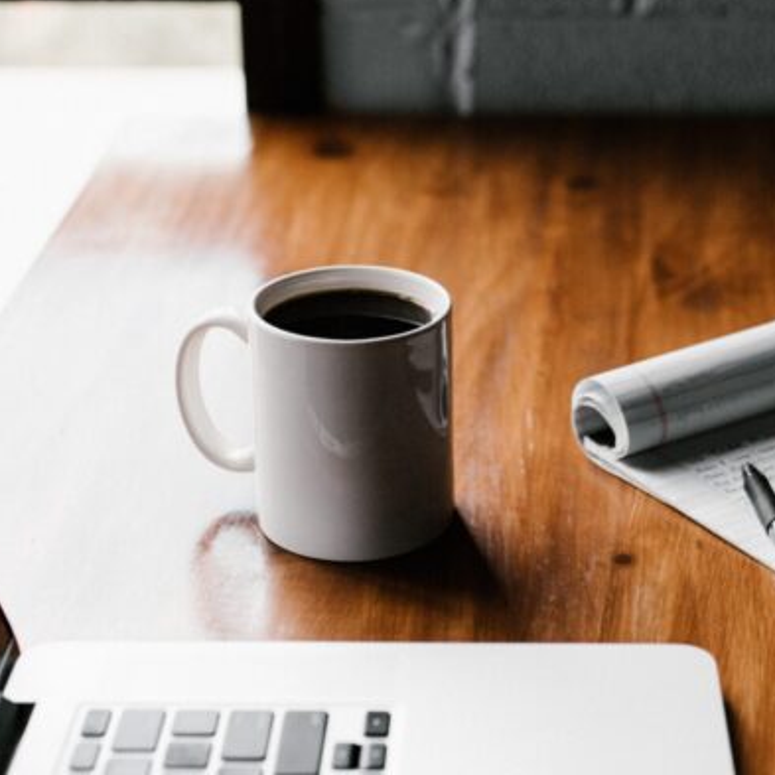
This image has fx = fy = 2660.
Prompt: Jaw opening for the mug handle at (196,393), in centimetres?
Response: 3.5

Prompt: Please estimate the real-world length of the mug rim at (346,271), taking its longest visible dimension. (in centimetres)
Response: 7.9

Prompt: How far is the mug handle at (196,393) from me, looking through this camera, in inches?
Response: 41.5

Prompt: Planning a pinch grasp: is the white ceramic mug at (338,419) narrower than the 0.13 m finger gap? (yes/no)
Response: Yes.

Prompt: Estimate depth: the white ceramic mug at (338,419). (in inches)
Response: 39.2

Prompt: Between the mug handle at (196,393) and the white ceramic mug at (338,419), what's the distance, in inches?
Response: 3.3

